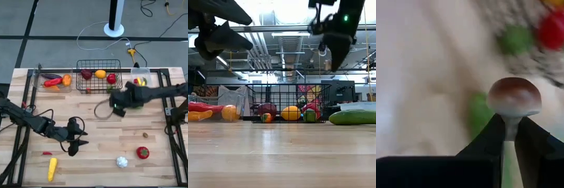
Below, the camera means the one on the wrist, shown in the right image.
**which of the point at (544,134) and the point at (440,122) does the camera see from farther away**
Between the point at (440,122) and the point at (544,134), the one that lies farther from the camera is the point at (440,122).

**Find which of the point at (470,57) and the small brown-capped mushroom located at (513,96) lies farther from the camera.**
Of the point at (470,57) and the small brown-capped mushroom located at (513,96), the more remote from the camera is the point at (470,57).

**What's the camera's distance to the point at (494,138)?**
In camera coordinates, the point at (494,138) has a depth of 7.1 cm.

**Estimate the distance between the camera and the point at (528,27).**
The camera sees the point at (528,27) at a depth of 28.1 cm.

